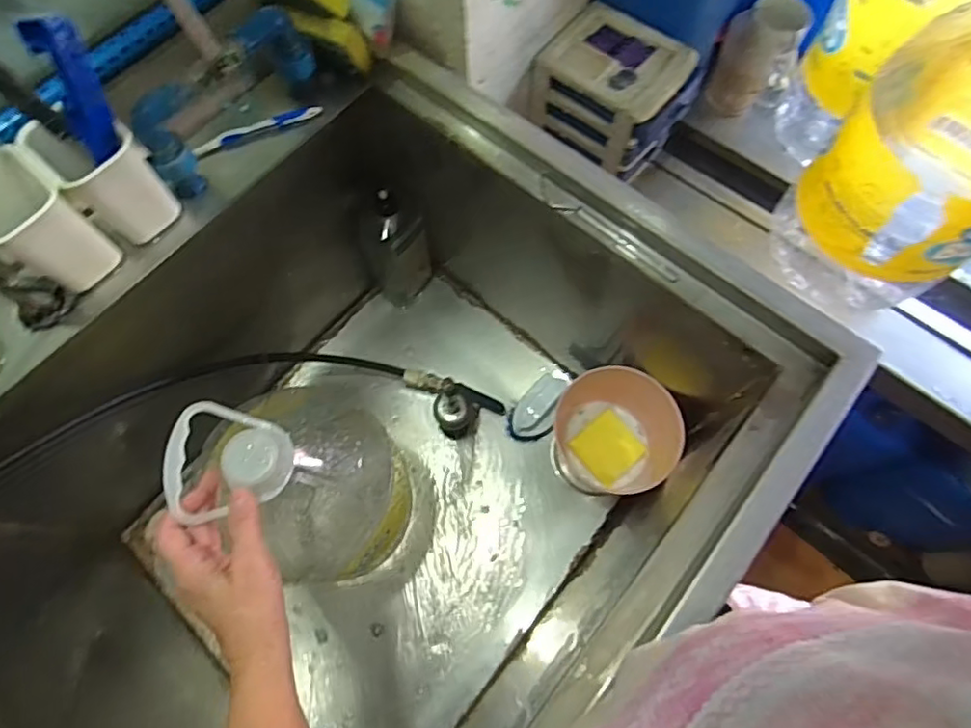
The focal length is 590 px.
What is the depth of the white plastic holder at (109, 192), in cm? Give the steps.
Endpoints: (29, 123), (153, 242)
Physical size ≈ 15.9 cm
Size in pixels = √((153 − 29)² + (242 − 123)²) = 172 px
Distance from the camera = focal length × physical size / size in pixels = 590 × 15.9 / 172 = 54.5 cm
